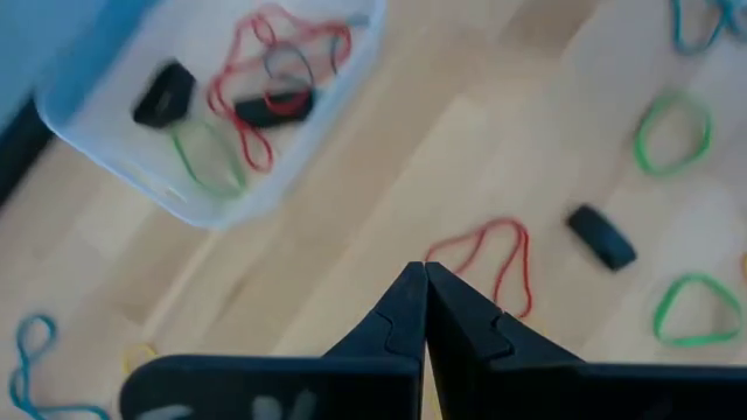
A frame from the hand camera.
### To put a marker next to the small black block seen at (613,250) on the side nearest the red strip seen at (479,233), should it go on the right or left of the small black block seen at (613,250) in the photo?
left

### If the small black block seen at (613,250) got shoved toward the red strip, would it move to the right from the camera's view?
no

